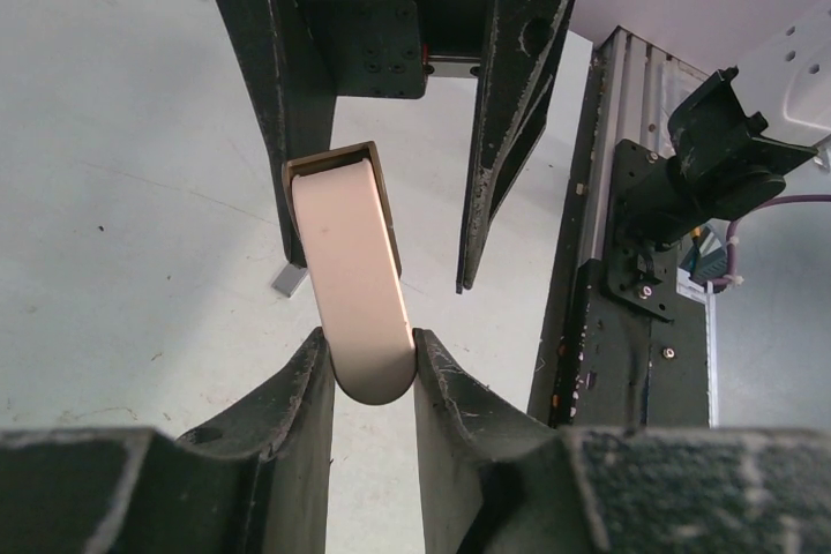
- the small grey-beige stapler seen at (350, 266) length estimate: 0.07 m
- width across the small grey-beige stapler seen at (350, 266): 0.02 m
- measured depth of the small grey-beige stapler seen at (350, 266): 0.13 m
